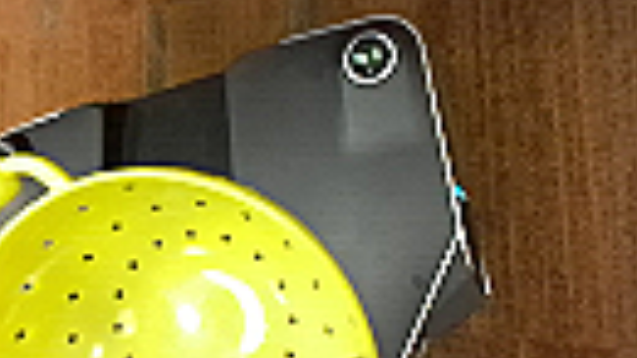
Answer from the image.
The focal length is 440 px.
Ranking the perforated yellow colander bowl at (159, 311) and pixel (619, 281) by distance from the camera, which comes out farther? Pixel (619, 281)
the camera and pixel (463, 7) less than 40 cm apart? No
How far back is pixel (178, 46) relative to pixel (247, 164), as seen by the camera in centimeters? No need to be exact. 38 cm
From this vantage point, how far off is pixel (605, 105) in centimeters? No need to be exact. 65 cm
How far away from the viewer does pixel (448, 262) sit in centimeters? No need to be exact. 40 cm
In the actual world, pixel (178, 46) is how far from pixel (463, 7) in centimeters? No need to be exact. 53 cm
